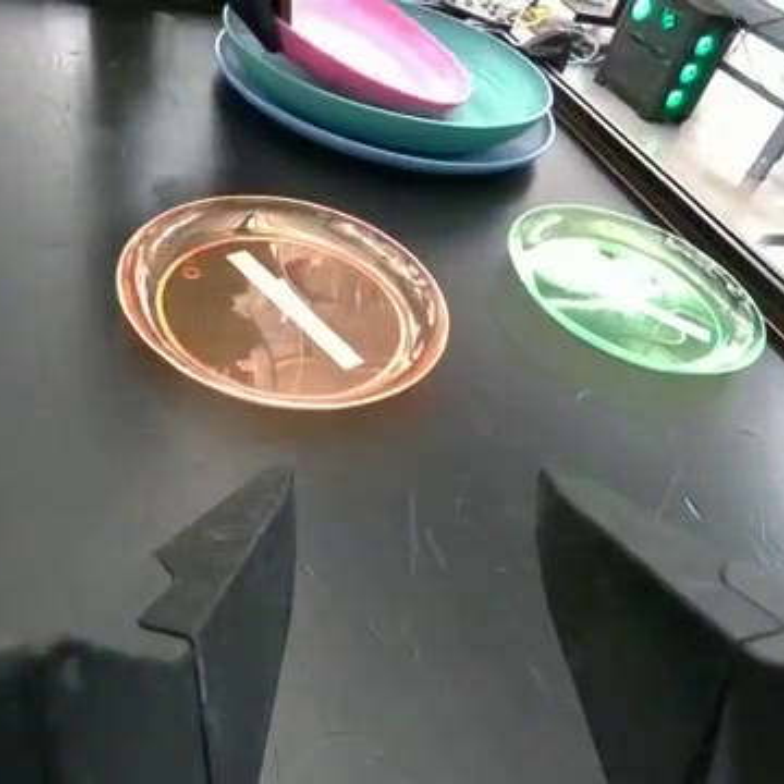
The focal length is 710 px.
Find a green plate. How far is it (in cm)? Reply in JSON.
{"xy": [637, 292], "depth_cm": 42.5}
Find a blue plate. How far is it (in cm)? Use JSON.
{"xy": [515, 153], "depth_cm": 49.4}
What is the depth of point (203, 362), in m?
0.305
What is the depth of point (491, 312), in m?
0.380
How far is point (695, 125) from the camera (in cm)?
330.6
